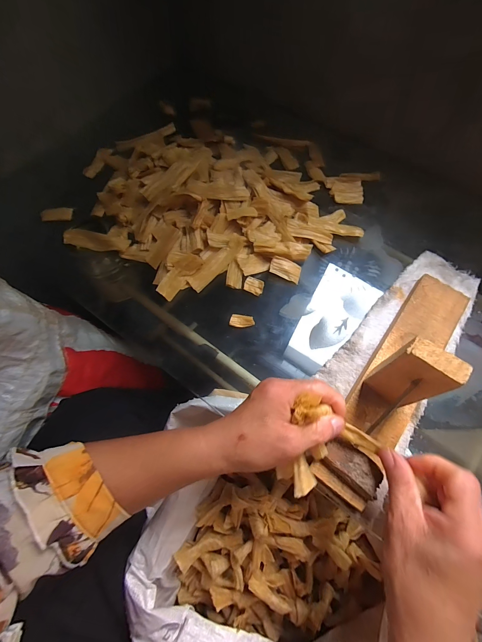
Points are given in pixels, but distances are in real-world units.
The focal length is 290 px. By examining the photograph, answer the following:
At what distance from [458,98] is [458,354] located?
13.26 inches

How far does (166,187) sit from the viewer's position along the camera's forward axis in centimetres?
40.8

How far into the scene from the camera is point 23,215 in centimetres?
51.1

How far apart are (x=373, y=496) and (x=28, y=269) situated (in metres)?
0.649

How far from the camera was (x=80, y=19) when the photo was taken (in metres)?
0.447

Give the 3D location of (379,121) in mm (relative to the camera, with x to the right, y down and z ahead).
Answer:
(215, -310, 442)

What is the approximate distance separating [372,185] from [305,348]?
0.292 metres

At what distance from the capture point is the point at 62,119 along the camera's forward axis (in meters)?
0.503

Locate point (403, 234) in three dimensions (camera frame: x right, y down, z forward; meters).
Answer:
(0.236, -0.126, 0.414)

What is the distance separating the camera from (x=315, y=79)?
0.459 metres

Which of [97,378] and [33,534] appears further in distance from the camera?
[97,378]

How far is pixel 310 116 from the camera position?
1.600ft

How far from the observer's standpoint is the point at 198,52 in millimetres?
507

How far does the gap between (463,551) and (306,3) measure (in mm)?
646

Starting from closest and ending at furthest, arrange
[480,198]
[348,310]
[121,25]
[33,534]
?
[33,534] → [348,310] → [480,198] → [121,25]

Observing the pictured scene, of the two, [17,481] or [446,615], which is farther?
[17,481]

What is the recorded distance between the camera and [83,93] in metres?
0.506

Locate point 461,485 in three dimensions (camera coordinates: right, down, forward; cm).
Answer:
(16.1, 12.0, 20.8)

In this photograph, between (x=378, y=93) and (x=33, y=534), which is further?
(x=378, y=93)

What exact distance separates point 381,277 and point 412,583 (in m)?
0.312

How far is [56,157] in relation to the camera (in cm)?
52.5

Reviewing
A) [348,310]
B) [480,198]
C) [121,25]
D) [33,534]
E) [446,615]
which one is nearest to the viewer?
[446,615]

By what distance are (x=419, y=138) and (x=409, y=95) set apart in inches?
2.31
